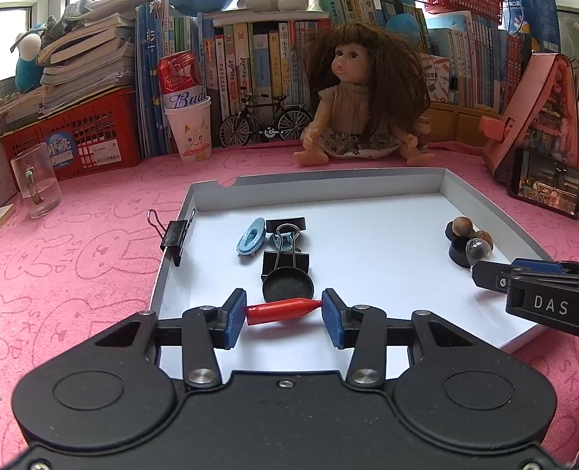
Say how far the spot at (376, 88) is from the spot at (56, 192). In inches, please. Number only. -> 20.5
depth from camera for the spot at (410, 34)
In inches, please. Number only. -> 15.2
Would you say the spot at (105, 228) or the spot at (400, 105) is farther from the camera? -> spot at (400, 105)
What depth does the camera see the spot at (172, 22) at? In inches, please. Number only. -> 13.5
Work out how far the spot at (105, 228) is from the spot at (410, 34). In inches, please. Number only. -> 23.0
From the viewpoint of this shot, is the spot at (428, 223) under 20 inches away? (Y/N) -> Y
How far does the spot at (56, 192) lie from the point of view of this shot? In inches, please. Number only. -> 12.9
